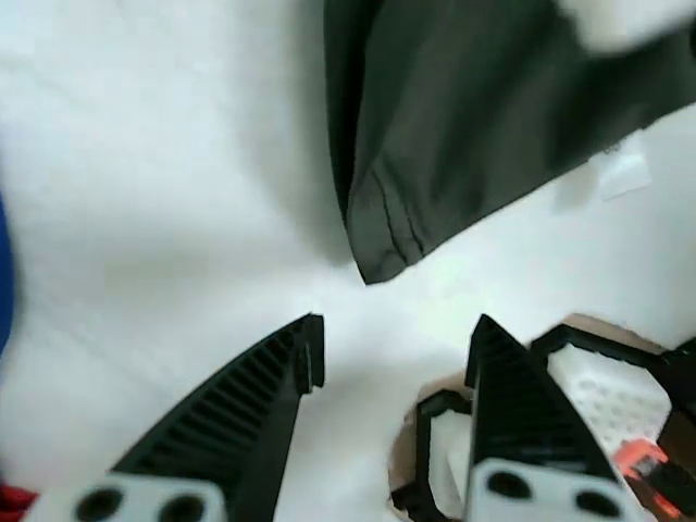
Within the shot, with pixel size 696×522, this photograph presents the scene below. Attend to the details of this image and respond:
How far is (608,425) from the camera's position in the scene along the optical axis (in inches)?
7.99

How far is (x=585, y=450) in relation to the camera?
0.268 feet

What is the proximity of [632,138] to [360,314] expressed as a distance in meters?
0.10

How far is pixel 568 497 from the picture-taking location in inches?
2.81

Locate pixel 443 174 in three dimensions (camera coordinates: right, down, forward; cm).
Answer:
(2.9, -2.7, 15.0)

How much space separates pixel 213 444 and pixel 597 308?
162 millimetres

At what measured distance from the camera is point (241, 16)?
11.9 centimetres

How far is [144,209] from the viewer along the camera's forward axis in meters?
0.14

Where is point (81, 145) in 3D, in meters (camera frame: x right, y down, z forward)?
(-0.070, -0.030, 0.129)

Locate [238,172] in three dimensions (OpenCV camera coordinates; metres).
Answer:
(-0.031, -0.025, 0.140)

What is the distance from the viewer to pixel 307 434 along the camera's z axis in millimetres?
207

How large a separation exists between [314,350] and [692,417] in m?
0.17

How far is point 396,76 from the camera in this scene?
0.433ft

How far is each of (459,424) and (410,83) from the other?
13.3 cm

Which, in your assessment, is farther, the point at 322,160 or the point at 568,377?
the point at 568,377

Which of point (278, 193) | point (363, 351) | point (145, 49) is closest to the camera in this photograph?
point (145, 49)

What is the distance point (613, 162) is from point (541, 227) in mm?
30

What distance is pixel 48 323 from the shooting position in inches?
6.18

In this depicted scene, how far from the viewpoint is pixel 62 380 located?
0.558 ft

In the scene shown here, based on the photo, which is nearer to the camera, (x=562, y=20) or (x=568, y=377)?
(x=562, y=20)

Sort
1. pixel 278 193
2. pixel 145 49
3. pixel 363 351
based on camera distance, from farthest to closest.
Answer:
pixel 363 351
pixel 278 193
pixel 145 49

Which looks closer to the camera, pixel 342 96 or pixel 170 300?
pixel 342 96

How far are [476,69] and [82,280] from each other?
13.1 centimetres
